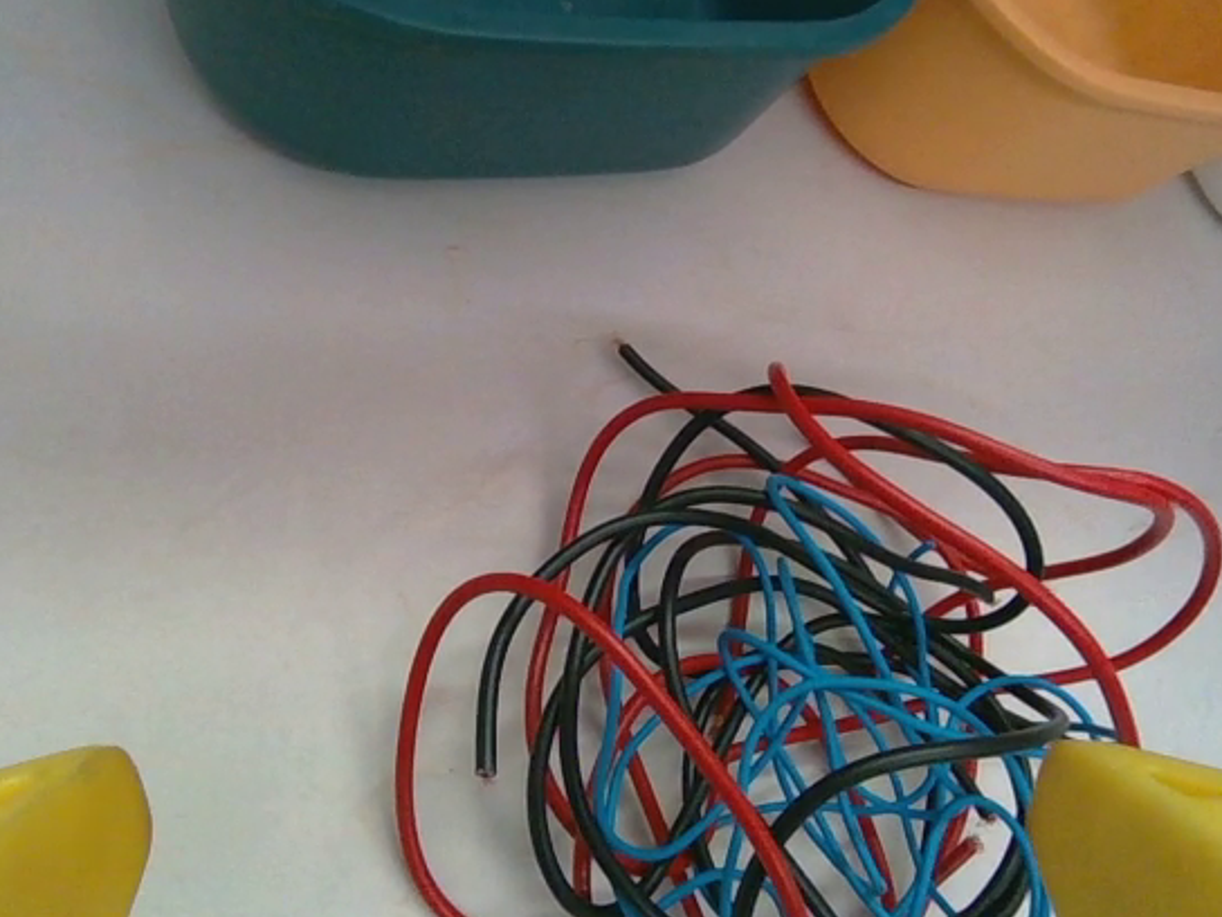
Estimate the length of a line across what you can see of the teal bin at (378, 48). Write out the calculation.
Physical size ≈ 12.7 cm
Edge pixels: (187, 50), (847, 50)
Size in the image = 847 − 187 = 660 px
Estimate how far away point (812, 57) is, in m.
0.171
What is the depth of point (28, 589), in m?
0.149
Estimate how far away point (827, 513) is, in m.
0.192
